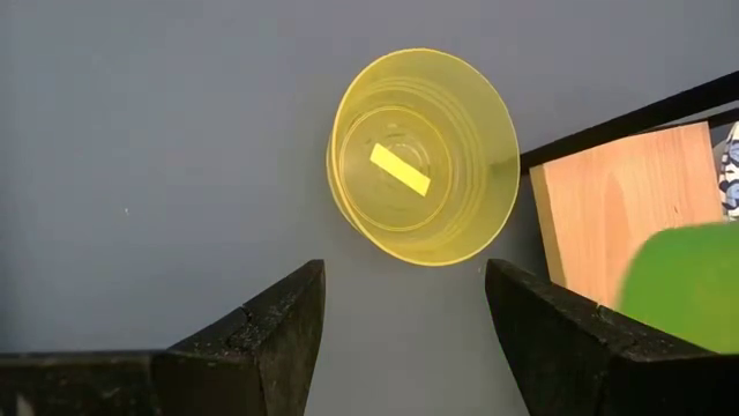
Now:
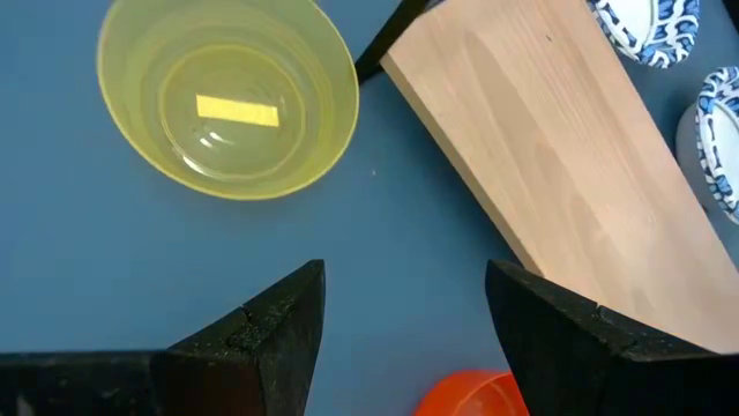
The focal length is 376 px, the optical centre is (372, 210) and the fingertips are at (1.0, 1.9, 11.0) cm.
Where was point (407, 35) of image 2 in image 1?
[563, 160]
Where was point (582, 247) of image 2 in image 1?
out of view
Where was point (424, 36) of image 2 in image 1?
[576, 166]
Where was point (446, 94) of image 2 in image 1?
[574, 220]
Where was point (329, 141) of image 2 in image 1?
[453, 239]
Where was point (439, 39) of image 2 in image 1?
[587, 173]
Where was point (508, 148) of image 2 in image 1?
[606, 289]
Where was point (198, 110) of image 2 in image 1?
[371, 154]
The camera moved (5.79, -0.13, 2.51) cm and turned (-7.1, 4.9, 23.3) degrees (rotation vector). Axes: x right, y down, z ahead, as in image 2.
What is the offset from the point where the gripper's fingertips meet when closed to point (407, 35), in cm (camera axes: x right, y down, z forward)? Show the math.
Match in image 1: (563, 160)
Lens distortion: small
Without the rotation = (563, 160) rotated by (7.1, -4.9, -23.3) degrees = (487, 49)
Shift in x = 487 - 407 = 80 px
Pixels from centre = 487 - 372 = 115 px
Depth = (focal length × move right - pixels from centre × move ahead) / shift = (376 × 5.79 - 115 × 2.51) / 80 = (2177.04 - 288.65) / 80 = 1888.39 / 80 = 23.6 cm
Right of the camera = (x - centre x) × depth / focal length = (407 - 372) × 23.6 / 376 = 2.2 cm
Down from the camera = (y - centre y) × depth / focal length = (35 - 210) × 23.6 / 376 = -11.0 cm
From the fingertips = (right, down, depth) - fingertips = (2.2, -11.0, 23.6) - (1.0, 1.9, 11.0) = (1.2, -12.9, 12.6) cm
Is that point where the fingertips would close? no
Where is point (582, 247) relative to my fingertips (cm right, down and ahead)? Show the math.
Match in image 1: out of view, so can't triangulate
Depth ≈ 27.8 cm
Right of the camera ≈ 15.7 cm
Down from the camera ≈ 2.8 cm
From the fingertips = (right, down, depth) - fingertips = (15.7, 2.8, 27.8) - (1.0, 1.9, 11.0) = (14.7, 0.9, 16.8) cm
Is that point where the fingertips would close? no
